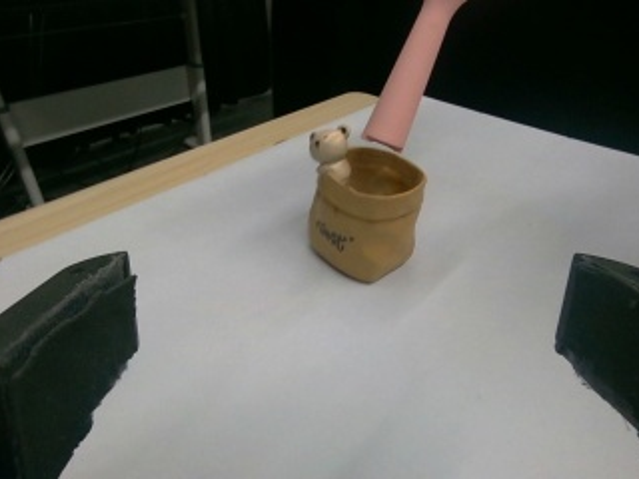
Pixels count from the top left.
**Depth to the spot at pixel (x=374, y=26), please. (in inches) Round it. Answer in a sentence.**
The distance from the camera to the spot at pixel (x=374, y=26) comes out to 48 inches.

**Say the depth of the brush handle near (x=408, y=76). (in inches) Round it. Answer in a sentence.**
By my estimate, the brush handle near (x=408, y=76) is 12 inches from the camera.

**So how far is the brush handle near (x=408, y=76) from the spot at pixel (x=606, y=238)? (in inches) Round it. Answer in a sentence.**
The straight-line distance between the brush handle near (x=408, y=76) and the spot at pixel (x=606, y=238) is 10 inches.

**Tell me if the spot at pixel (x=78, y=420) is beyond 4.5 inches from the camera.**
no

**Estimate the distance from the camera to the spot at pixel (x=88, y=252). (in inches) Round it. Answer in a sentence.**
The distance from the camera to the spot at pixel (x=88, y=252) comes out to 14 inches.

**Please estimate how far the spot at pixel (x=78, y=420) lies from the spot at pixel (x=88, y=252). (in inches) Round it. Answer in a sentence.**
The spot at pixel (x=78, y=420) and the spot at pixel (x=88, y=252) are 13 inches apart.

